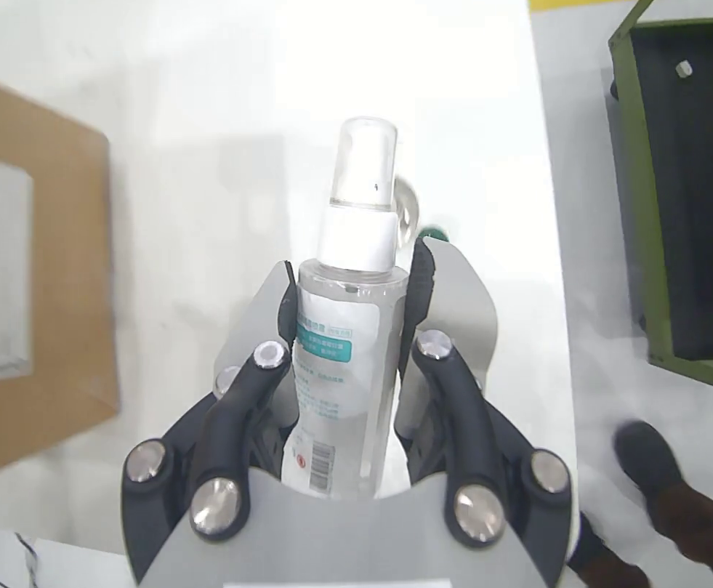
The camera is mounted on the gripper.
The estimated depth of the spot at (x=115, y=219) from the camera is 27.7 cm.
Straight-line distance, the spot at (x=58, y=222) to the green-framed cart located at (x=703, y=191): 98.5 cm.
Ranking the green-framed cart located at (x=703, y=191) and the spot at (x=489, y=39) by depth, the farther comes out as the green-framed cart located at (x=703, y=191).
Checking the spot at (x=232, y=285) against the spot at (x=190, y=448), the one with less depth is the spot at (x=190, y=448).
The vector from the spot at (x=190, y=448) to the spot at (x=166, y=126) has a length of 27.9 cm.
